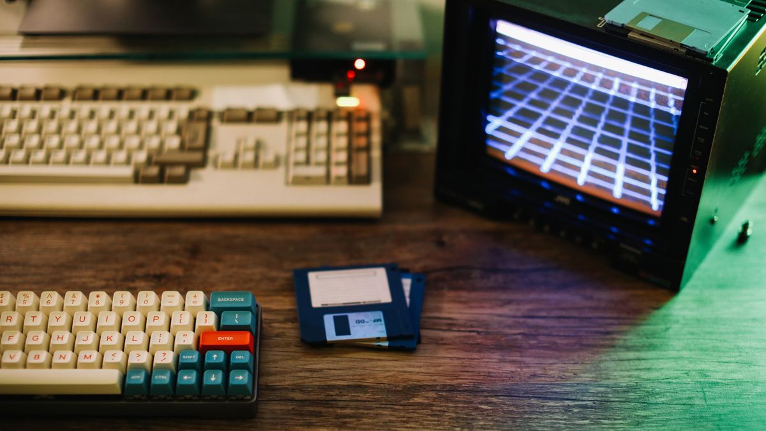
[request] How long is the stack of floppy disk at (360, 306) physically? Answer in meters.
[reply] 0.105m
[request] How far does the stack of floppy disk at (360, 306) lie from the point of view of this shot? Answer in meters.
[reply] 1.006m
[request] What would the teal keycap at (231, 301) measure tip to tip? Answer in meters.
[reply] 0.036m
